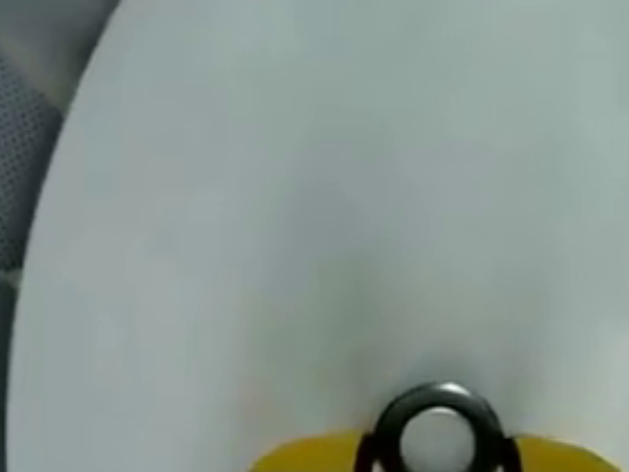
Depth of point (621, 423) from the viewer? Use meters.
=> 0.104m
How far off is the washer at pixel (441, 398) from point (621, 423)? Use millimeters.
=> 52mm
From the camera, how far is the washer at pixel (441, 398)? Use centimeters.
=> 11.6cm
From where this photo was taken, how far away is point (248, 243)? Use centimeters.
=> 14.1cm
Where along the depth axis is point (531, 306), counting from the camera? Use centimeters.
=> 11.8cm
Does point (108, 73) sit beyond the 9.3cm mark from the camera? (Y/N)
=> Y
